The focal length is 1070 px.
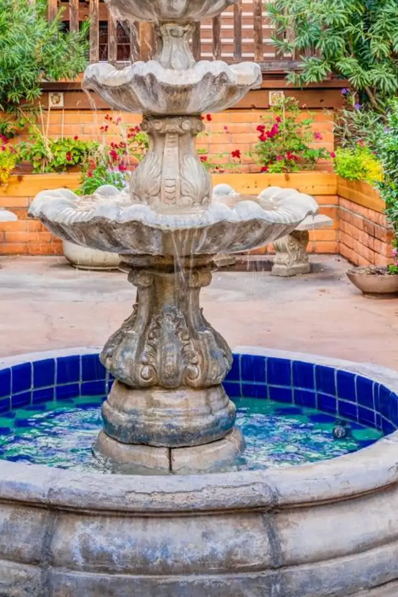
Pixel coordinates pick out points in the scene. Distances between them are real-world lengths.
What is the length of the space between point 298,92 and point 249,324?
628cm

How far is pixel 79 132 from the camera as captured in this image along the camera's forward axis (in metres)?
13.3

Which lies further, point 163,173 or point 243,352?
point 243,352

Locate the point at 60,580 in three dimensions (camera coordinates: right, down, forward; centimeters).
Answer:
(-43, 87, 342)

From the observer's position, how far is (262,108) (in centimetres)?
1341

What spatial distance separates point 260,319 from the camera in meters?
8.08

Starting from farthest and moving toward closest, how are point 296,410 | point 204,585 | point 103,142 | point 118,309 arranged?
1. point 103,142
2. point 118,309
3. point 296,410
4. point 204,585

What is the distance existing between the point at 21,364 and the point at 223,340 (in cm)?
134

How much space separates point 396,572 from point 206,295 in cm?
559

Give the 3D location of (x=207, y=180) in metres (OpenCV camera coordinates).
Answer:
(0.04, -0.50, 4.52)

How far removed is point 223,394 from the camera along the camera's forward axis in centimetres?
465

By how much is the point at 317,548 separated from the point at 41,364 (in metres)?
2.38

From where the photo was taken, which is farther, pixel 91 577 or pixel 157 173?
pixel 157 173

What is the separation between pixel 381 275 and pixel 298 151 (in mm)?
3464

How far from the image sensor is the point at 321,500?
3.52 meters

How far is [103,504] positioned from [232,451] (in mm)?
1207

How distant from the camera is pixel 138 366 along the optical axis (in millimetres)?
4422

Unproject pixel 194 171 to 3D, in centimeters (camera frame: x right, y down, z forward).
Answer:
(-2, -53, 445)

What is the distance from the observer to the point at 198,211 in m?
4.15

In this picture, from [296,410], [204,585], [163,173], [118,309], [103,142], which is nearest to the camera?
[204,585]

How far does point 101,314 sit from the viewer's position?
819cm

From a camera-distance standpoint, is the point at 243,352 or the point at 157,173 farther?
the point at 243,352

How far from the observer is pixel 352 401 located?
17.1ft
